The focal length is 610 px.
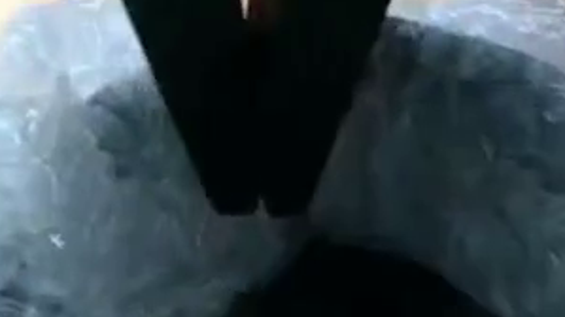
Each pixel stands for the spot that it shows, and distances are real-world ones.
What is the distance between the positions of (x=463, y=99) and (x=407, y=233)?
0.03 metres

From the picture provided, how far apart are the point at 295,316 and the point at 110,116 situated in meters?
0.06

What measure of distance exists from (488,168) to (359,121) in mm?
24

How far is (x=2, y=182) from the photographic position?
11.0cm

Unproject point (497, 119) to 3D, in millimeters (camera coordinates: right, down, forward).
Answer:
(38, -7, 106)

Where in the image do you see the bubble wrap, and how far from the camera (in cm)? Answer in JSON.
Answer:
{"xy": [443, 206], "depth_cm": 10.7}

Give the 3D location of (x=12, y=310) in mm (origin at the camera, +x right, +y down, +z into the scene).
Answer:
(-46, 26, 105)

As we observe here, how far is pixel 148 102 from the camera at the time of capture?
110 millimetres

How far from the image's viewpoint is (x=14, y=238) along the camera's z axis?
0.11 metres

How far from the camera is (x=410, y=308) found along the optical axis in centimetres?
7.2

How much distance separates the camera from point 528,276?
10.3cm

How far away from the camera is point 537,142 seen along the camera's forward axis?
10.5 centimetres

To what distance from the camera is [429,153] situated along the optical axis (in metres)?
0.11

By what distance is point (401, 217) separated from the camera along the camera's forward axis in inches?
4.25
